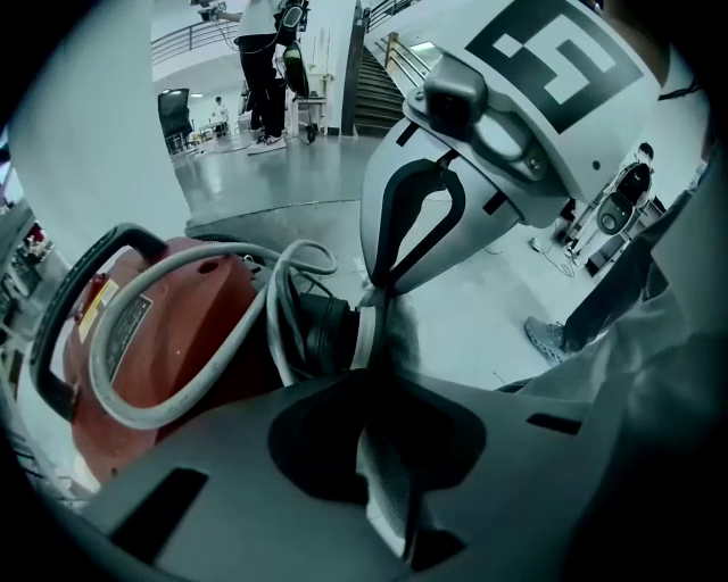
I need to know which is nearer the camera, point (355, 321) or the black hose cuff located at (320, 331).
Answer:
black hose cuff located at (320, 331)
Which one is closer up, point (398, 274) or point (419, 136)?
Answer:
point (419, 136)
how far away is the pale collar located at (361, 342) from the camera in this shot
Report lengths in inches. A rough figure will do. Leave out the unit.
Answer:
5
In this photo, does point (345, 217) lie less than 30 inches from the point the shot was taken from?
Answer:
yes
